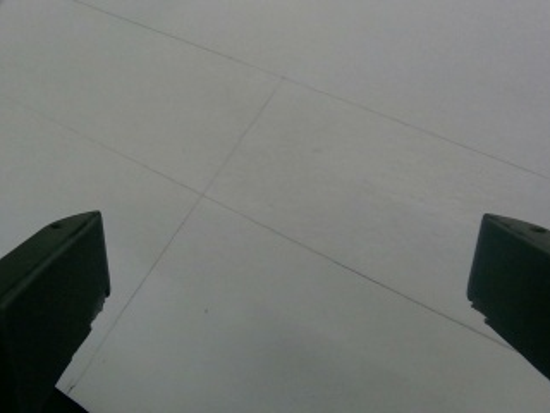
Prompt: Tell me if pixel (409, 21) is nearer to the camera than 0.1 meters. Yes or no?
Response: No.

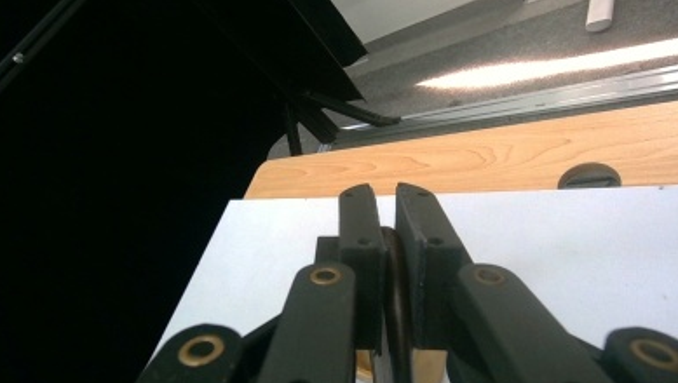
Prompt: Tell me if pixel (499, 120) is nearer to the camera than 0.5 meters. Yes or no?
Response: No.

